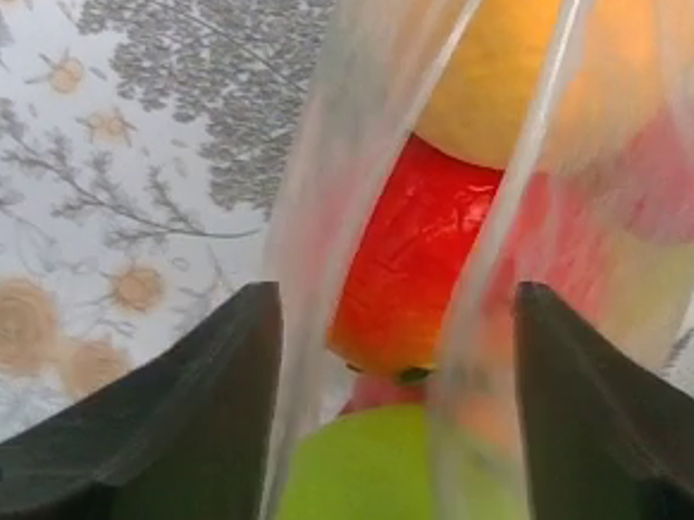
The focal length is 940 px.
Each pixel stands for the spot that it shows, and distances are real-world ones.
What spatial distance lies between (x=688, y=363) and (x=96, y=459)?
306 millimetres

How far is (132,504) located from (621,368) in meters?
0.056

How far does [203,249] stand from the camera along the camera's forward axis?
382 millimetres

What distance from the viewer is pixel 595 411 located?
93mm

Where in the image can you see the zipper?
[518, 165]

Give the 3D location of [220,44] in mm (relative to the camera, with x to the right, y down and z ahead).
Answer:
(-51, -88, 378)

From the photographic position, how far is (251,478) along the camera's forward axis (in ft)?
0.421

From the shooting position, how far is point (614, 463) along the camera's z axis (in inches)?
3.20

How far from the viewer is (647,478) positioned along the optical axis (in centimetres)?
7.4

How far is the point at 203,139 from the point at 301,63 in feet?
0.165

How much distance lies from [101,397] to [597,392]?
0.168 ft

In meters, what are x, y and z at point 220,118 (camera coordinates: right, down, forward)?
(-0.051, -0.058, 0.379)

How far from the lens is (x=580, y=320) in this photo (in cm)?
12.4

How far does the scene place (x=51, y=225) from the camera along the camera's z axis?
1.291 ft

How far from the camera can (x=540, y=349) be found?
124mm
